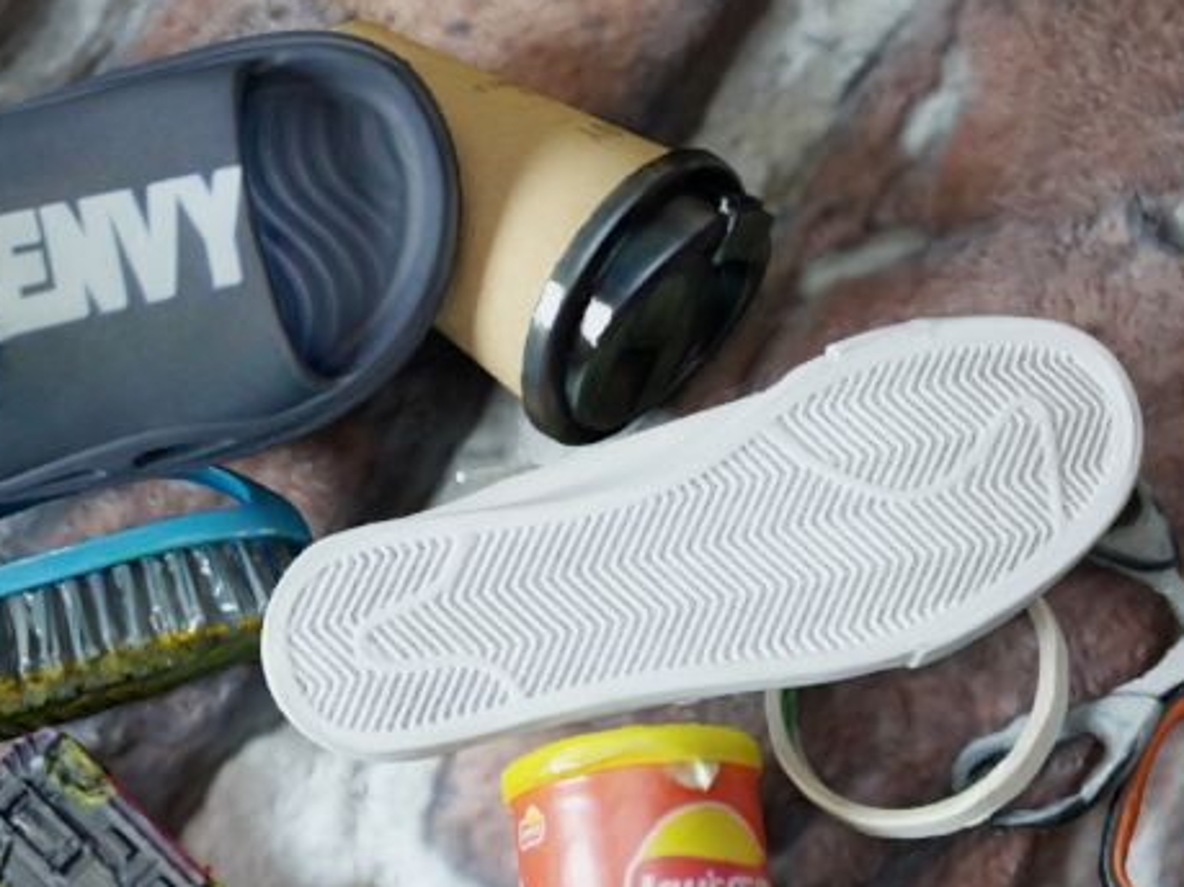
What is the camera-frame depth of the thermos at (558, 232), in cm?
68.6
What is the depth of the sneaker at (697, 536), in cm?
65.2
